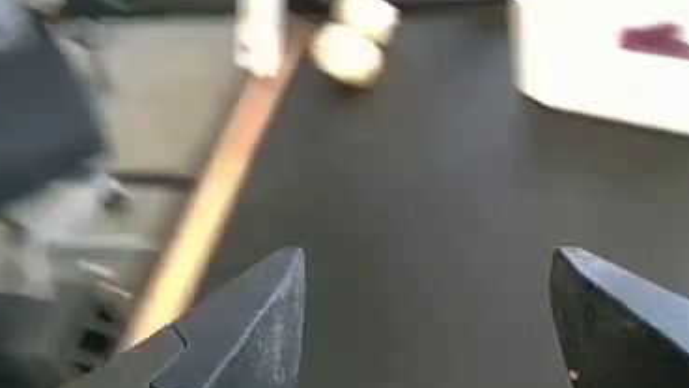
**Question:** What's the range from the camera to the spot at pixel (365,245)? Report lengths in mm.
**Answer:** 391 mm

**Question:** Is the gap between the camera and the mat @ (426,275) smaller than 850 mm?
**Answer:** yes

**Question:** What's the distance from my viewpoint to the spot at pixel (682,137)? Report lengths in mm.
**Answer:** 433 mm

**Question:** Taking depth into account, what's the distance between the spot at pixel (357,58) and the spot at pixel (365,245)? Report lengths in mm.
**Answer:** 200 mm

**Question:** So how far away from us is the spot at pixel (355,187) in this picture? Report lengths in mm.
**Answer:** 435 mm

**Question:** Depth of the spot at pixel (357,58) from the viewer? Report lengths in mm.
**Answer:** 524 mm

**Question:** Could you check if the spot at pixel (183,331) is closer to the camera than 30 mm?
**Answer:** no

